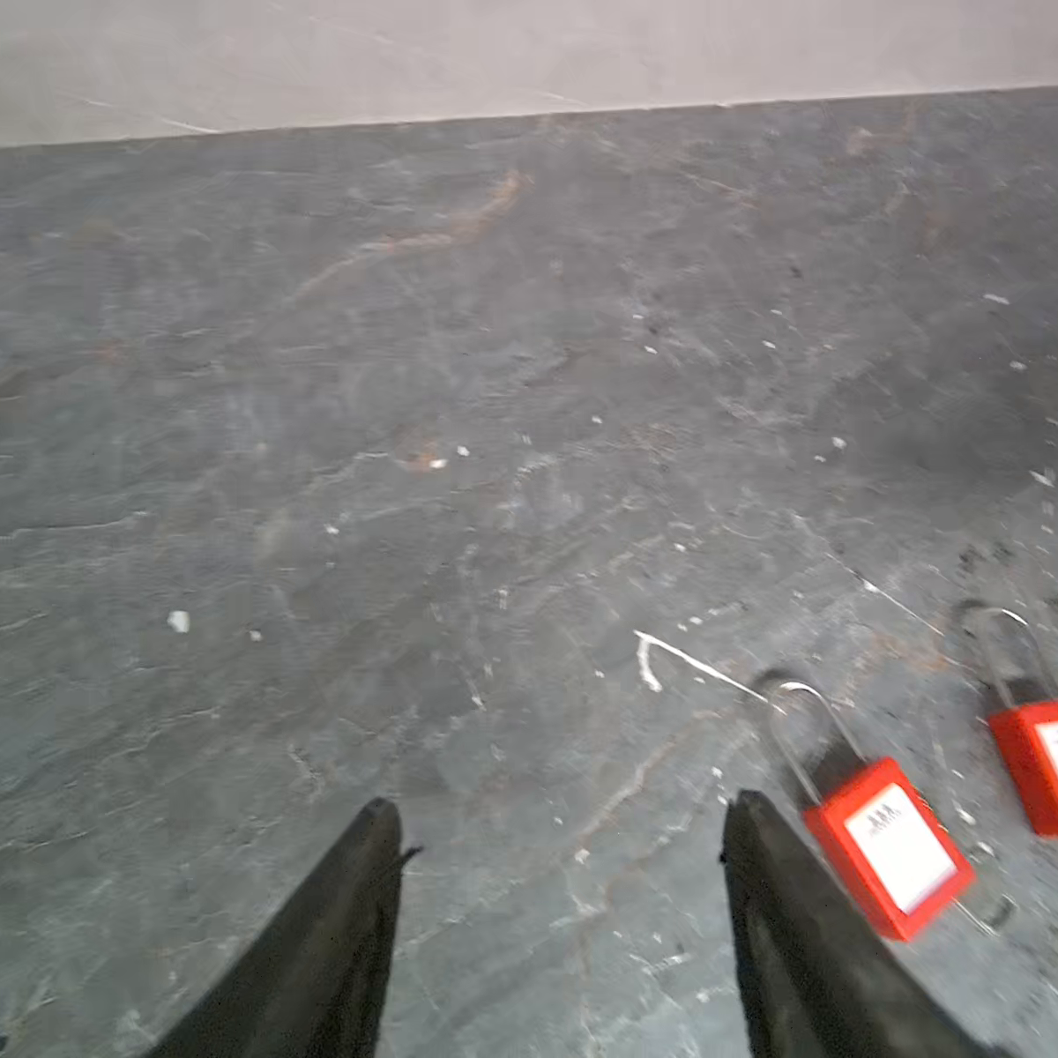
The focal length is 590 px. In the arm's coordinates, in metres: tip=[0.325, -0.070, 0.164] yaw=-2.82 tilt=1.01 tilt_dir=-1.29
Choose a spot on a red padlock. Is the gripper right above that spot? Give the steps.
Red padlock: pixel (890, 847)
Spot straight below the gripper: (533, 867)
Gap right in the image ≈ 0.132 m
Gap up in the image ≈ 0.003 m
Image right, in the arm's axes = (cos(yaw), sin(yaw)) = (cos(-2.82), sin(-2.82)) = (-0.949, -0.316)
Image up, in the arm's axes = (-sin(yaw), cos(yaw)) = (0.316, -0.949)
Move = gap right × image right + gap up × image up = 0.132 × (-0.949, -0.316) + 0.003 × (0.316, -0.949) = (-0.124, -0.045) m
New position = tip + move = (0.325, -0.070) + (-0.124, -0.045) = (0.201, -0.115) m
Length of the move = √((-0.124)² + (-0.045)²) = 0.132 m
Lined up (within 0.02 m)? 0.132 ≥ 0.02, so no
